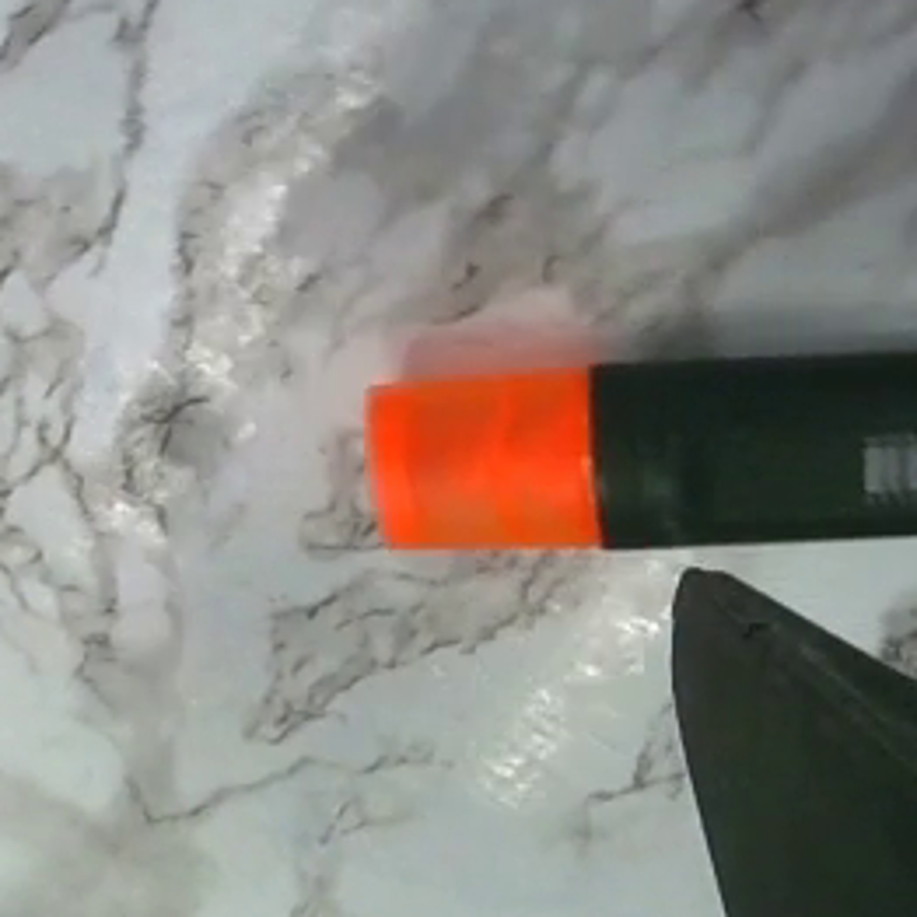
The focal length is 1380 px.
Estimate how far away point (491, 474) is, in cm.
19.1
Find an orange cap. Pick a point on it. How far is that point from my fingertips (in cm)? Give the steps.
Where the fingertips would meet: pixel (265, 614), depth ≈ 14.9 cm
Orange cap: pixel (484, 460), depth ≈ 19.1 cm
Forward = object depth - fingertip depth = 19.1 - 14.9 = 4.2 cm
Right of the fingertips ≈ 2.9 cm
Down from the fingertips ≈ -1.6 cm
Straight-line distance = √(forward² + right² + down²) = √(4.2² + 2.9² + (-1.6)²) = 5.3 cm
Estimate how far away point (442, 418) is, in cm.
19.4
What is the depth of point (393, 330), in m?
0.206
